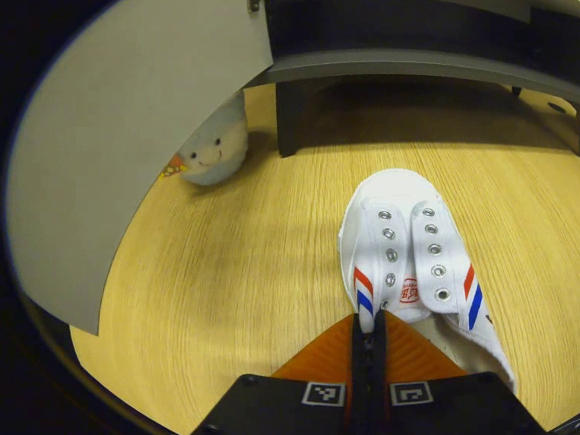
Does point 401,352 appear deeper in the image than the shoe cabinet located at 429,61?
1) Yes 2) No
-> 2
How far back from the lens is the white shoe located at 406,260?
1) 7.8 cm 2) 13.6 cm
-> 2
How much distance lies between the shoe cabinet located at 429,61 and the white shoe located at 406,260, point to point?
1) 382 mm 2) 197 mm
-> 2
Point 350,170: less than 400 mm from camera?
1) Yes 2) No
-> 1
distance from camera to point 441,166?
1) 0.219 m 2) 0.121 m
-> 1
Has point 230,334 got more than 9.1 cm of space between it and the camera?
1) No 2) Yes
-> 2
